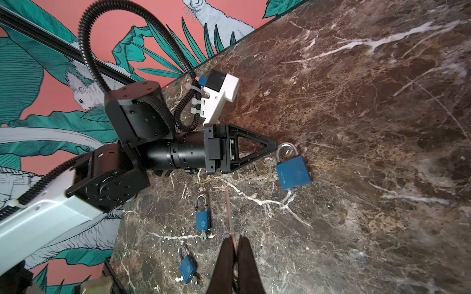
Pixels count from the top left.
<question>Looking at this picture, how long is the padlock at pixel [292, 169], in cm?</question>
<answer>It measures roughly 7.4 cm.</answer>
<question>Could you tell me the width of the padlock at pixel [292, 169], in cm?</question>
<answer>Just about 4.4 cm.</answer>
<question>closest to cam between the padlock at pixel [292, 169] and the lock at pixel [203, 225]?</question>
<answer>The padlock is nearer.</answer>
